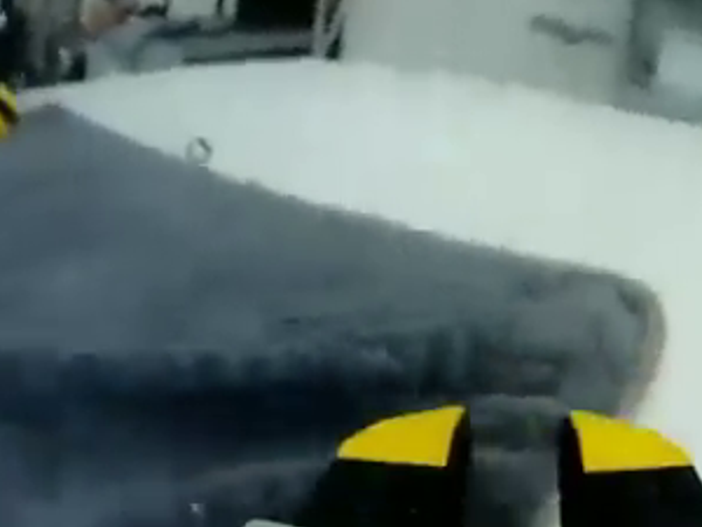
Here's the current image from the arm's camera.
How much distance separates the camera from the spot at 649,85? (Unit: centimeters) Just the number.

180.6

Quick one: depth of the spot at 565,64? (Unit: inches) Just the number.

90.1

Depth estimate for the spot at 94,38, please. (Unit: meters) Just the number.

2.477

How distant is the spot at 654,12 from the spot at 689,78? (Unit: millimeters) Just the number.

518

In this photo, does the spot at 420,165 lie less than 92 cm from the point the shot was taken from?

Yes.

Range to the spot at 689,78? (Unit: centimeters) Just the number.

165.6

